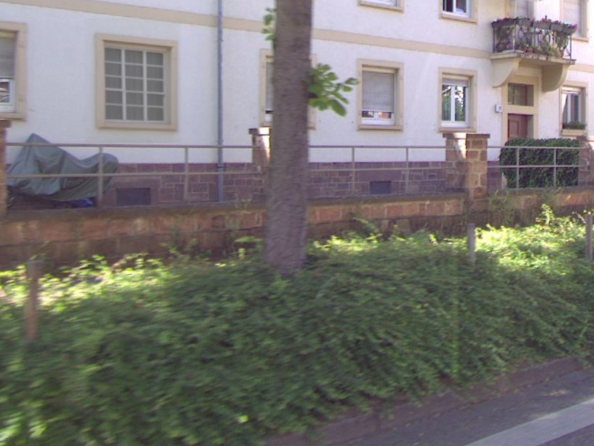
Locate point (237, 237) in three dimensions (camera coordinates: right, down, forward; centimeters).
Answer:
(-72, 17, 920)

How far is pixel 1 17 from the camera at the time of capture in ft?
43.4

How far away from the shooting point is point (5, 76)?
44.4ft

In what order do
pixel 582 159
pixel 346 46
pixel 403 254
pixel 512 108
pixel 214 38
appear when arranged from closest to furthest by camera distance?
pixel 403 254 → pixel 582 159 → pixel 214 38 → pixel 346 46 → pixel 512 108

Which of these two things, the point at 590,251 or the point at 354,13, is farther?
the point at 354,13

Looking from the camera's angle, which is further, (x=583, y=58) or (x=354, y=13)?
(x=583, y=58)

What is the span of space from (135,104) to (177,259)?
274 inches

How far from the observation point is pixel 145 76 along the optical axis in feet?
48.7

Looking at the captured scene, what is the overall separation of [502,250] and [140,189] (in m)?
9.77

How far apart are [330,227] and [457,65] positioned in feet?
35.7

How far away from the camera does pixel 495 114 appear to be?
2015 centimetres

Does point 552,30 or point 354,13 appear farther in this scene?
point 552,30

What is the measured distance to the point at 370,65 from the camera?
1783 centimetres

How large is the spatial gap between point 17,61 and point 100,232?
6.49 meters

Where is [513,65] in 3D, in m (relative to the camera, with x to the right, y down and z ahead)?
(6.05, -4.20, 19.39)

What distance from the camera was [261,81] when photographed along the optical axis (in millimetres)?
16038

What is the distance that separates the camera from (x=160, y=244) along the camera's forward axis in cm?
871

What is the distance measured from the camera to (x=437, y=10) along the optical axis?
18.7m

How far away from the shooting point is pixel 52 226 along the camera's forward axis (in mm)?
8114

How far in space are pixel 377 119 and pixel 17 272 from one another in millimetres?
11749

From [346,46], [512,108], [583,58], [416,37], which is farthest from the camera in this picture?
[583,58]

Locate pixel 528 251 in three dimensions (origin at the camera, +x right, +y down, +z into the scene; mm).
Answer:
(2103, 248, 6457)

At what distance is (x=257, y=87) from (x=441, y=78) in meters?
5.59
